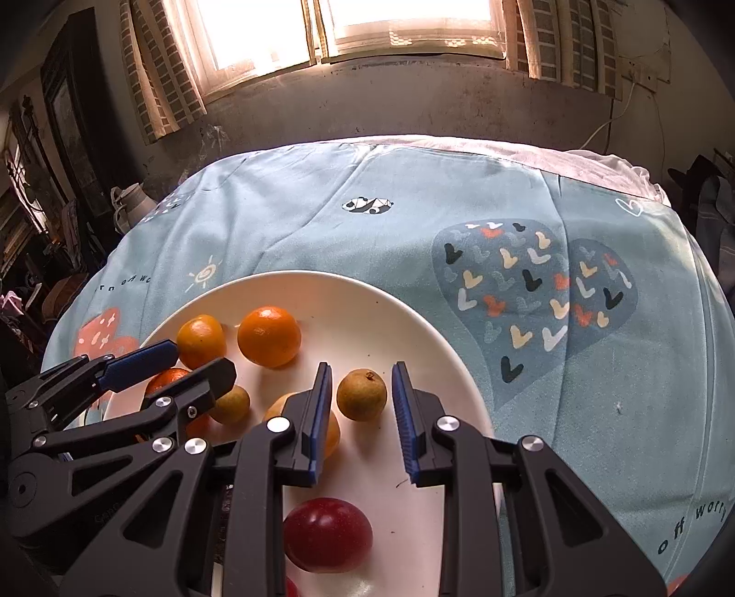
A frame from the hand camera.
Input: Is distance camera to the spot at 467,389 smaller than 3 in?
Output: no
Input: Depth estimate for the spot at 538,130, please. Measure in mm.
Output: 641 mm
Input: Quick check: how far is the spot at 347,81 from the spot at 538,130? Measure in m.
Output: 0.614 m
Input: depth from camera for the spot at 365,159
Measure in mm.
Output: 357 mm
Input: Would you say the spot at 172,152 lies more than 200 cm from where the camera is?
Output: no
